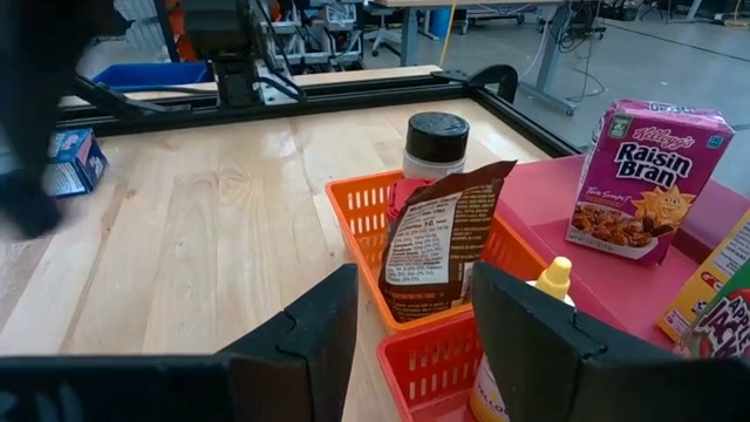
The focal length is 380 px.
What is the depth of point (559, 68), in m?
3.463
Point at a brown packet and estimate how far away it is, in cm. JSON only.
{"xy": [438, 235], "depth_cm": 22.2}
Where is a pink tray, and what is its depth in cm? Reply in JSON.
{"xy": [624, 291], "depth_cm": 29.4}
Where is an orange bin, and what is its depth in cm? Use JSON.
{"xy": [358, 195], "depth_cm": 32.2}
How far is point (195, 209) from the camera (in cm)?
37.4
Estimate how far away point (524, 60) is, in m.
3.454
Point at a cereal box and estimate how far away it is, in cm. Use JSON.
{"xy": [660, 141], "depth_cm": 26.3}
